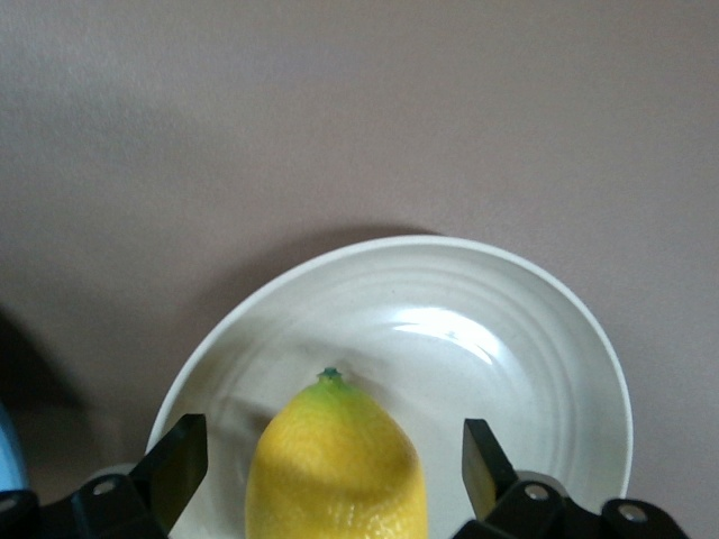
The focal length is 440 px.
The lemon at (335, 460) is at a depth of 13.0 centimeters.
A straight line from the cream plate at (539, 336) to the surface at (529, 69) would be 11.1 centimeters long.
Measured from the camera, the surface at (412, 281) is 16.7 centimeters away.
